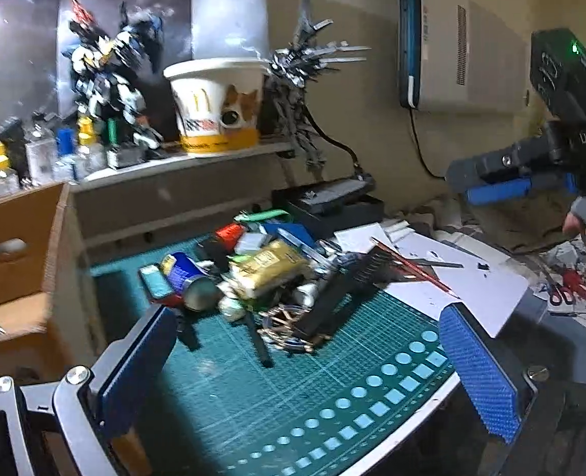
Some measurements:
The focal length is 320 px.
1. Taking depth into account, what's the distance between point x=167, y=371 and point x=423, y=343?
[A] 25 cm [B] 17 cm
[A] 25 cm
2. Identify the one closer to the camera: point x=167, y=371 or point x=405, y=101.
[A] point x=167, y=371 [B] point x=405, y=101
[A] point x=167, y=371
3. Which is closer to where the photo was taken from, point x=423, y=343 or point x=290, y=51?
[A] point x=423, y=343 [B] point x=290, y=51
[A] point x=423, y=343
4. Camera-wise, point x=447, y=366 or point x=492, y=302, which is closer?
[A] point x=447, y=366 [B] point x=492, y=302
[A] point x=447, y=366
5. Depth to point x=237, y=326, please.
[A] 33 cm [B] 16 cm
[A] 33 cm
